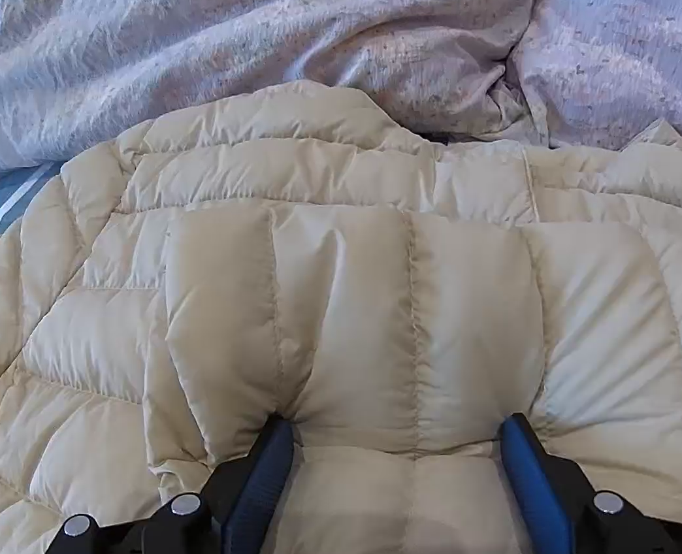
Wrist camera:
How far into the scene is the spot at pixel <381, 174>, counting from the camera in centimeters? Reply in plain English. 16.6 cm, roughly.
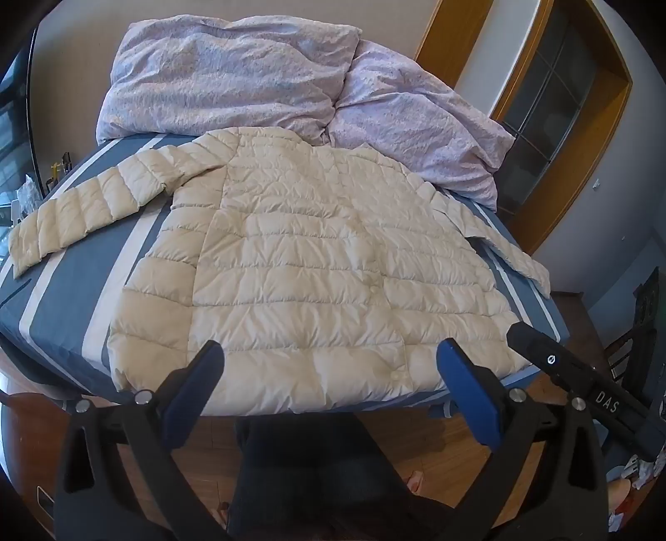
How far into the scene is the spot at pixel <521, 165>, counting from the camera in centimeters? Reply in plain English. 119.8 cm, roughly.
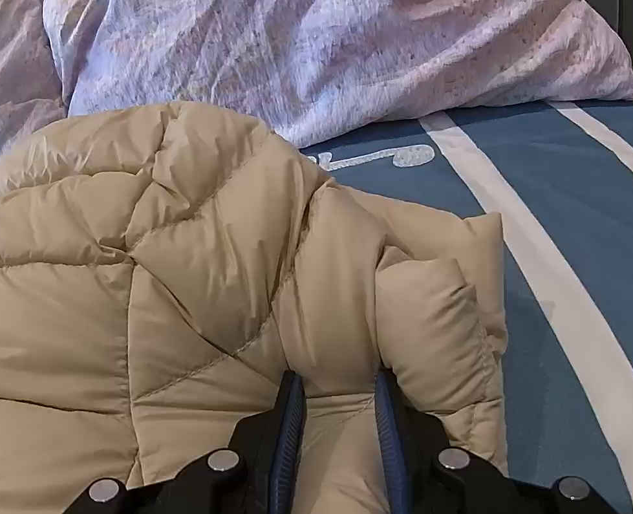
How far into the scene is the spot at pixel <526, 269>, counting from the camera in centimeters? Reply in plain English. 18.0 cm, roughly.
